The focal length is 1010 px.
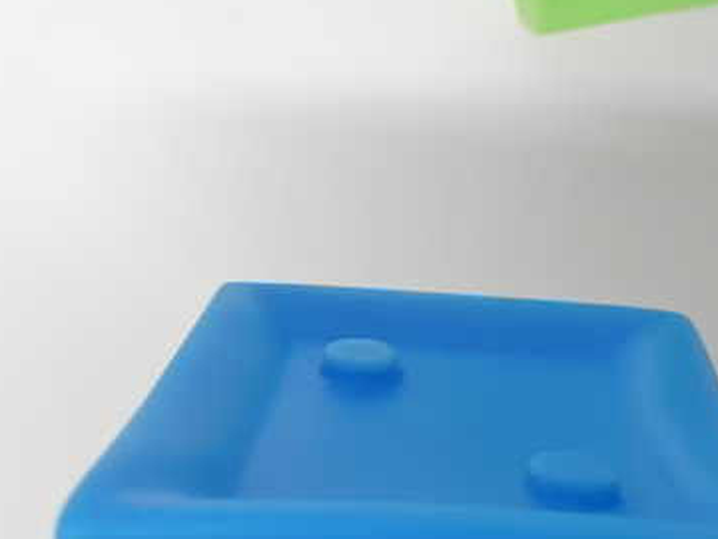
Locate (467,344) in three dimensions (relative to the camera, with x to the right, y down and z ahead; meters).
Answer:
(0.011, 0.008, 0.105)

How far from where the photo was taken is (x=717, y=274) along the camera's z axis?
217mm

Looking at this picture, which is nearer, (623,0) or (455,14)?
(623,0)

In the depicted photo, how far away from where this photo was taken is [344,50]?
0.702 feet

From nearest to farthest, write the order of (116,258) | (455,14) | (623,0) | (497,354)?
(497,354) → (623,0) → (455,14) → (116,258)

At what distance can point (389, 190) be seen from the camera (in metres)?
0.221

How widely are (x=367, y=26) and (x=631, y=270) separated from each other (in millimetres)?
77

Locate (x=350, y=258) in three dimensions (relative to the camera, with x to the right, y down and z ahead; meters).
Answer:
(-0.002, -0.002, 0.225)

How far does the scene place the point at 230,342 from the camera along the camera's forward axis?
0.100m

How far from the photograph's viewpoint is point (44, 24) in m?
0.220

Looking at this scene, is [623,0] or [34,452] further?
[34,452]

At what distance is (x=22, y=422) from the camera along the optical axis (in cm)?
24.4

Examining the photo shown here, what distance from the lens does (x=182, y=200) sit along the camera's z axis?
226 mm

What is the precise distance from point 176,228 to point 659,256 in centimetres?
10.7

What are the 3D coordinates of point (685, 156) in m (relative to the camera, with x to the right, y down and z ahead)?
(0.070, -0.024, 0.212)

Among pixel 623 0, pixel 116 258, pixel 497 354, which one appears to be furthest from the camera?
pixel 116 258

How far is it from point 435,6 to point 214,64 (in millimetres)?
48

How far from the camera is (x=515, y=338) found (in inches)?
4.14

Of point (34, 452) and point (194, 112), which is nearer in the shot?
point (194, 112)

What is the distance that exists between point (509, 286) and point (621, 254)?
0.084 ft

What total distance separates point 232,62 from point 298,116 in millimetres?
17

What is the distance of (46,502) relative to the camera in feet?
0.818

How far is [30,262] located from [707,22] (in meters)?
0.155
